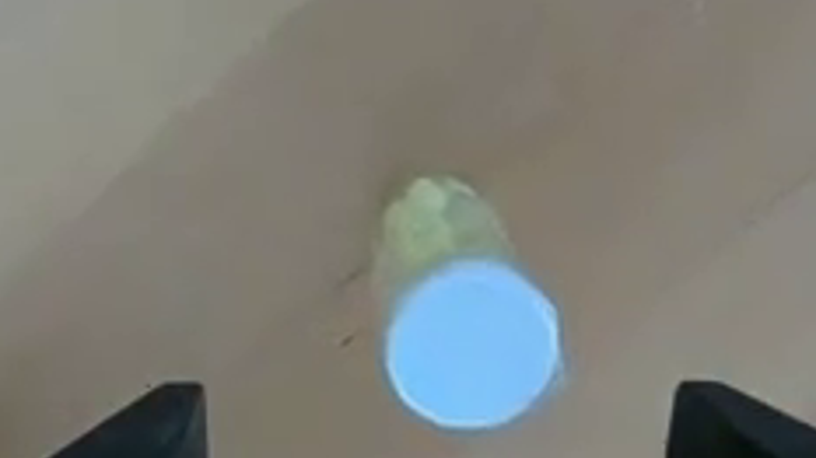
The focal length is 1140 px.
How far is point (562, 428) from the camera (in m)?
0.253
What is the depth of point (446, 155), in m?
0.230
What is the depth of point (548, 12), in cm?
22.0
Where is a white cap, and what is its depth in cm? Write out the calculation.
Position in the image: (471, 354)
Edge pixels: (386, 344), (558, 344)
Apparent span = 558 - 386 = 172 px
Actual span ≈ 2.7 cm
Distance from the camera = focal length * actual span / apparent span = 1140 * 2.7 / 172 = 17.9 cm
